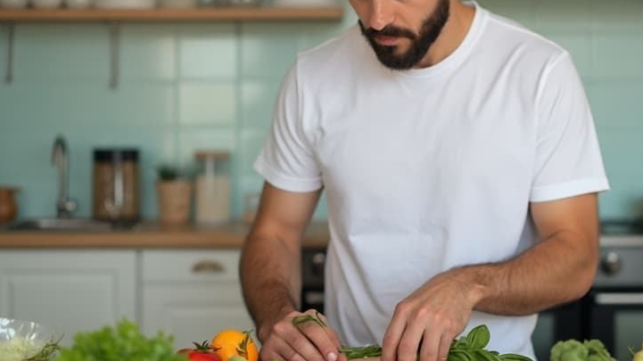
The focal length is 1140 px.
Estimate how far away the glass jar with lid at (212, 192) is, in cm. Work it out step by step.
Edge pixels: (212, 150), (212, 225)
Real span ≈ 27.3 cm
Apparent span = 225 - 150 = 75 px
Depth = focal length · real span / apparent span = 1140 · 27.3 / 75 = 415.0 cm
